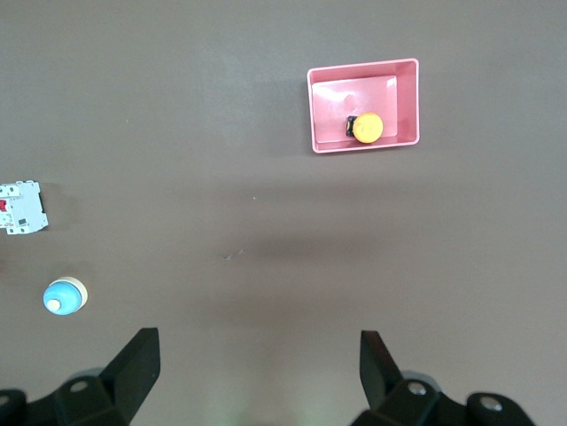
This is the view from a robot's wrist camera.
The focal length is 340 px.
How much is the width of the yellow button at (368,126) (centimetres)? I'd say 3.8 cm.
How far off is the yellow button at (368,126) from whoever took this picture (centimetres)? It's about 44.6 cm away.
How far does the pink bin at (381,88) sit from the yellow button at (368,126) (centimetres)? It's about 10.3 cm.
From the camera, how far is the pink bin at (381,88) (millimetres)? 509 mm from the camera.
